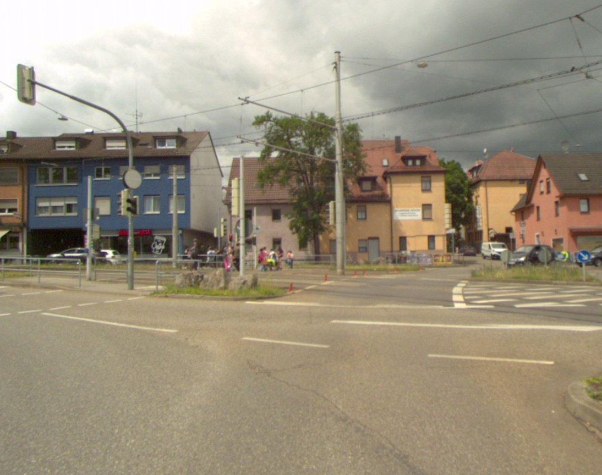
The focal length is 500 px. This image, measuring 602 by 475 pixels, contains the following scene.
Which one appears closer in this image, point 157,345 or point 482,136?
point 157,345

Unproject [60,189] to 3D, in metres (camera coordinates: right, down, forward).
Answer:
(-21.35, -4.31, 48.44)

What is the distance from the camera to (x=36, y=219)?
1873 inches

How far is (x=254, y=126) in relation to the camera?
40203 millimetres

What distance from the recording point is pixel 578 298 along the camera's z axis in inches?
524

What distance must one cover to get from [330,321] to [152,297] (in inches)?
270

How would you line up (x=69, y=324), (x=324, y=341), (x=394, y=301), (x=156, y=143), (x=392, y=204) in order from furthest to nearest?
(x=156, y=143)
(x=392, y=204)
(x=394, y=301)
(x=69, y=324)
(x=324, y=341)

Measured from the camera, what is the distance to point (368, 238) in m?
45.6

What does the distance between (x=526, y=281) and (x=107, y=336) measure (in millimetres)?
13781

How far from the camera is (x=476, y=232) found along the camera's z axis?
7289 cm

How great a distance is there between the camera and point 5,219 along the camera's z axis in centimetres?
4783

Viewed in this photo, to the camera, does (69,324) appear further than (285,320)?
Yes

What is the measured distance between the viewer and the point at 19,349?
864 cm

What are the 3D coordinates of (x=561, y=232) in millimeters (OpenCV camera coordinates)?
(24918, -422, 44869)

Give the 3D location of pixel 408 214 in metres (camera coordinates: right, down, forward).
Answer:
(10.01, -2.08, 44.50)

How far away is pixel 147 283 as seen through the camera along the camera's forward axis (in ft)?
64.4

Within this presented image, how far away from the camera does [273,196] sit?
45.9 m

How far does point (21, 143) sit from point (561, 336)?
177 feet

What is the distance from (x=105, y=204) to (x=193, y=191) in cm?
784

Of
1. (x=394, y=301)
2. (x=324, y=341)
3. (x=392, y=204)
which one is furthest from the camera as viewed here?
(x=392, y=204)

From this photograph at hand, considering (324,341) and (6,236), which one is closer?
(324,341)

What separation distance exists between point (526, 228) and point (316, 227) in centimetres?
2238

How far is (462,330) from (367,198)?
36311 mm
